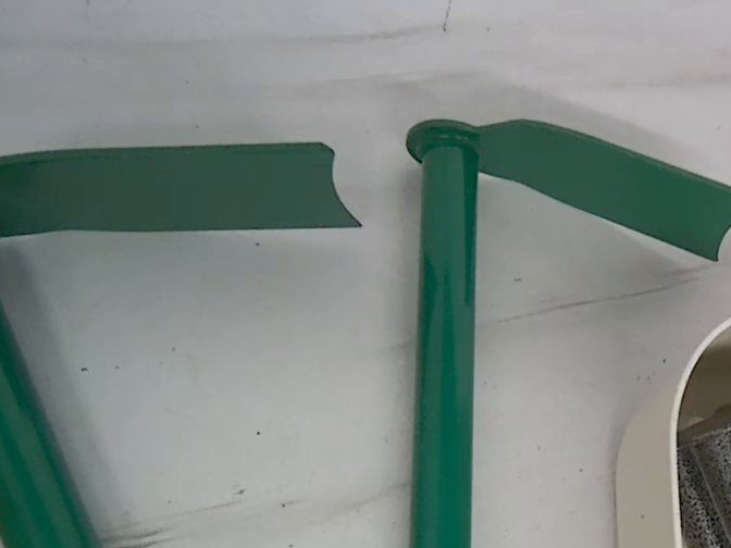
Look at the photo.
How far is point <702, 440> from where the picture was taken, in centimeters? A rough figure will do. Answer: Roughly 26 centimeters from the viewpoint.
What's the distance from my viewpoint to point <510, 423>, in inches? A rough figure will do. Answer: Close to 12 inches.
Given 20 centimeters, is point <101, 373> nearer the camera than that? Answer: No.
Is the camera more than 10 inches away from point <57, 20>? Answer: Yes.
